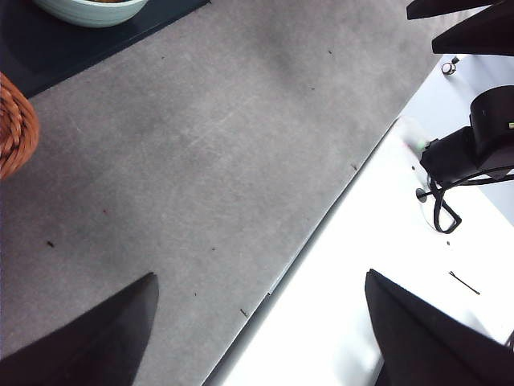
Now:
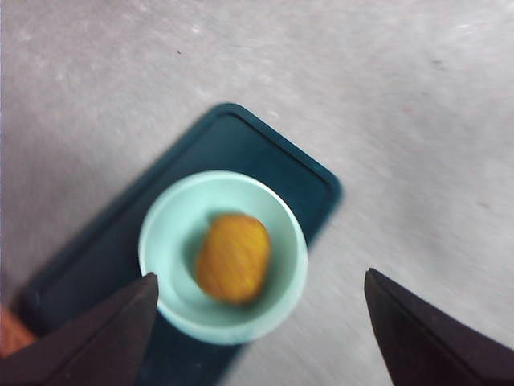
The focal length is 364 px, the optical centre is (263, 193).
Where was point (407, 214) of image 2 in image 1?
[268, 33]
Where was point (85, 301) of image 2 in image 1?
out of view
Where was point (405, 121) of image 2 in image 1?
out of view
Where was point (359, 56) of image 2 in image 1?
out of view
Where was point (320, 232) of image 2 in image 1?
[186, 14]
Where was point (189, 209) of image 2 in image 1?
out of view
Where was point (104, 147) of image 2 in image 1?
out of view
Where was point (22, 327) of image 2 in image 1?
out of view
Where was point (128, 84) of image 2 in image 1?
out of view
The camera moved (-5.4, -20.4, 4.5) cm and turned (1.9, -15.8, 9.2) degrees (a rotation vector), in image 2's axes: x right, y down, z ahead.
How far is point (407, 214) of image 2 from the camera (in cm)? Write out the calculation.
Same point in image 1: (268, 33)
Lens distortion: small
Without the rotation = (268, 33) rotated by (-1.9, 15.8, -9.2) degrees = (344, 35)
Parallax in y = 35 - 214 = -179 px
Pixels from centre = 35 - 193 = -158 px
Depth = (focal length * move down - pixels from centre * move ahead) / parallax = (364 * (-20.4) - (-158) * 4.5) / (-179) = (-7425.6 - (-711)) / (-179) = -6714.6 / (-179) = 37.5 cm
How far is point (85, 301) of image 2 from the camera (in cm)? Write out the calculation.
Same point in image 1: out of view, so can't triangulate
Estimated depth ~ 29.0 cm
